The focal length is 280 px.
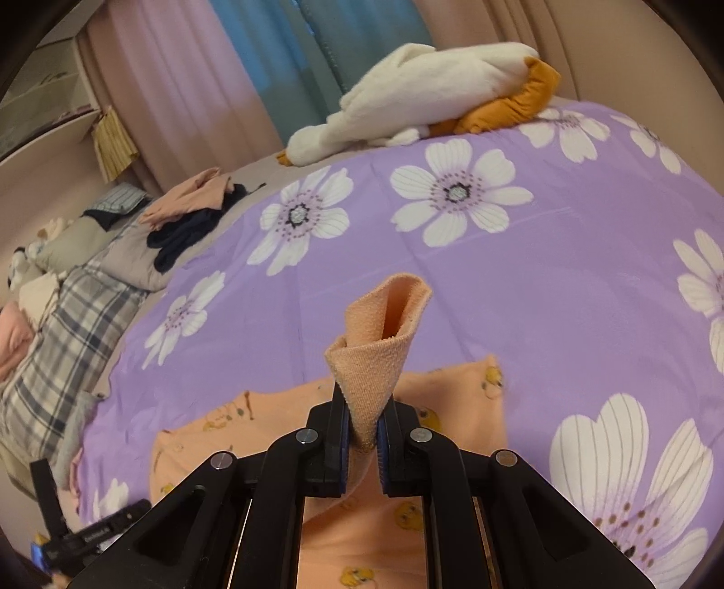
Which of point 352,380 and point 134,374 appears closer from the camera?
point 352,380

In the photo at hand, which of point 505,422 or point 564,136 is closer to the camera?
point 505,422

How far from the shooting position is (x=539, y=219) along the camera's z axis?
297 mm

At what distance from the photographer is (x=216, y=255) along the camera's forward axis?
0.60m

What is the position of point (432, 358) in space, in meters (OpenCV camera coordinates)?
(0.061, 0.039, 0.230)

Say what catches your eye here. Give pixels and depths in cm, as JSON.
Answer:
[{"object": "white plush goose", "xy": [420, 94], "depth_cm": 40.9}]

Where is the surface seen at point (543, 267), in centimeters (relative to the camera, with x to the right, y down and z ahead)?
(19.0, -4.6, 24.5)

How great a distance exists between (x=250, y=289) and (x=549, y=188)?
20.30 inches

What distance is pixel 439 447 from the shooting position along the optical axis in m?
0.07

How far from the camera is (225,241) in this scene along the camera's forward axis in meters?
0.59

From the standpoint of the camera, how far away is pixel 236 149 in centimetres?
112.7

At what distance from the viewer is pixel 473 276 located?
27.6cm

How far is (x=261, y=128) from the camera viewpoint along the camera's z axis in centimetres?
107.3

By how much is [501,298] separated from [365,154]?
16.41 inches

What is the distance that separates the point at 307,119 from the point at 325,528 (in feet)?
4.39

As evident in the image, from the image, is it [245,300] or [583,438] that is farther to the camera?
[245,300]

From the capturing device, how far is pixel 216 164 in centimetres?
116.5

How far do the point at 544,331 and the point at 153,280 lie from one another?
94.2cm
